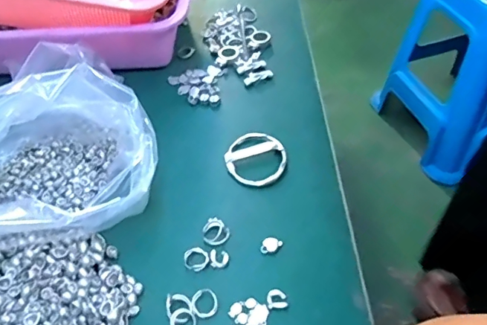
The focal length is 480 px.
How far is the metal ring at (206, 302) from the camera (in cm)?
38.5
